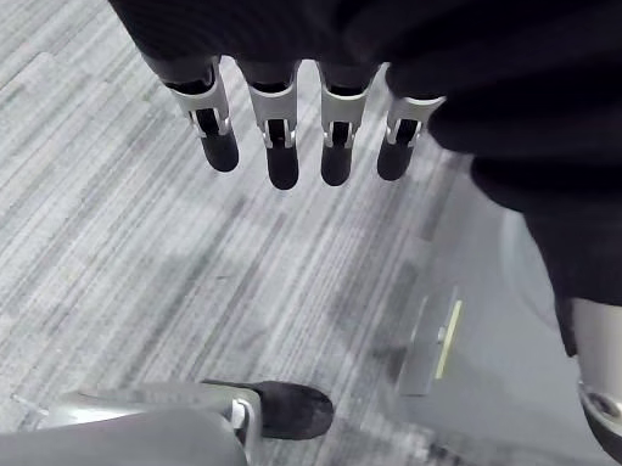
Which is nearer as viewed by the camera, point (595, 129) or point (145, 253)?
point (595, 129)

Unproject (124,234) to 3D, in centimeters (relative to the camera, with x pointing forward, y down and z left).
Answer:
(56.0, 0.2, 26.4)

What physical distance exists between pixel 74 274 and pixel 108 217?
8.9 centimetres

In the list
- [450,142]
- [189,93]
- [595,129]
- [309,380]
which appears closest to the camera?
[595,129]

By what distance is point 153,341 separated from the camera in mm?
509

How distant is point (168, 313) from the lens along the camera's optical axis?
20.61 inches

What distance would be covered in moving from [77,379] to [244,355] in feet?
0.651

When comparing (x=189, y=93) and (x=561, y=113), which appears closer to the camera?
(x=561, y=113)

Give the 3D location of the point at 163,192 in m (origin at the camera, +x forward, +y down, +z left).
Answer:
(0.585, -0.060, 0.221)

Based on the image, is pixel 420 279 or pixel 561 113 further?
pixel 420 279

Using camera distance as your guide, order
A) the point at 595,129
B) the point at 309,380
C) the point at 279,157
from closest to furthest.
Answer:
the point at 595,129, the point at 279,157, the point at 309,380

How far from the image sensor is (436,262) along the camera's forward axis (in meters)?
0.557

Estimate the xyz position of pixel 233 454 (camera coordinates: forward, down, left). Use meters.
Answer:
(0.243, 0.141, 0.049)

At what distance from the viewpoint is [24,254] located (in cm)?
54.7

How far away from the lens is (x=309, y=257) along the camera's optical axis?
0.557 m

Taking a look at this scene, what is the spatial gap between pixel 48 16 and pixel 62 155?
0.930 ft

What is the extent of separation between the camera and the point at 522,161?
0.199ft

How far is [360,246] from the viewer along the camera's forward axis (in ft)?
1.855

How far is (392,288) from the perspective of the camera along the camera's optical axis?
1.772 feet

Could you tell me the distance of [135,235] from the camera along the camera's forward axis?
0.560 metres

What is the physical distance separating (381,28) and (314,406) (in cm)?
48.5

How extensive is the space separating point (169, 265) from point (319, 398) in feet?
0.906
